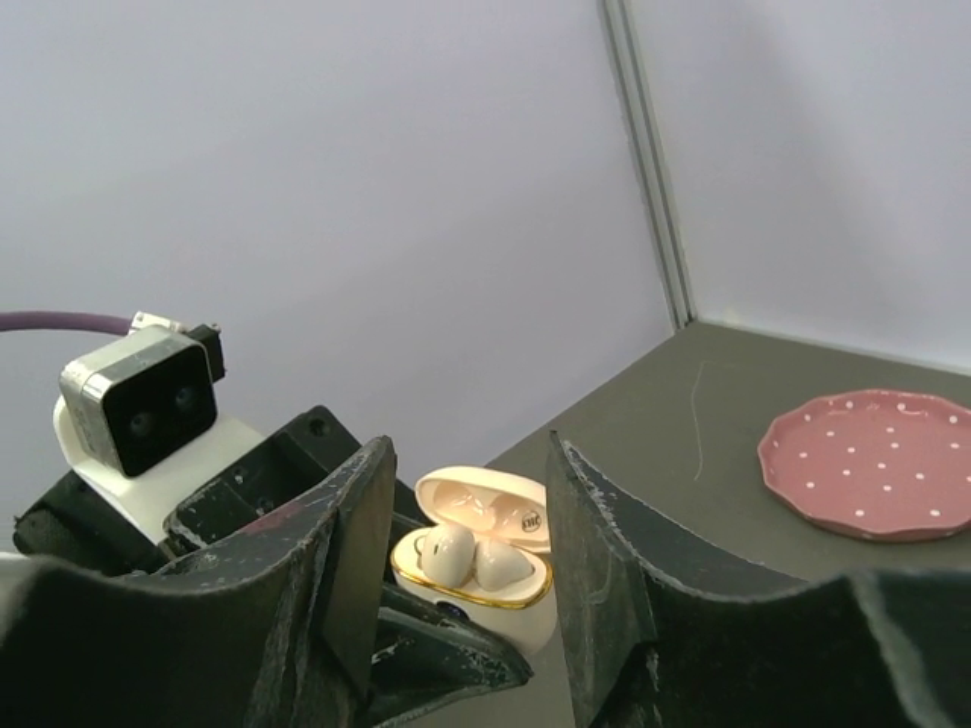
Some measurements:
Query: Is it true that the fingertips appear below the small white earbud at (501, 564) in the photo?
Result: no
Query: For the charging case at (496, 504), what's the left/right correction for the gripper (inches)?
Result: right by 0.3 inches
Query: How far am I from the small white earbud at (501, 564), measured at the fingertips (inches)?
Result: about 1.8 inches
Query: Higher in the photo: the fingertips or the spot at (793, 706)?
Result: the fingertips
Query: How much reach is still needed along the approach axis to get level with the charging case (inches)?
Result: about 0.3 inches
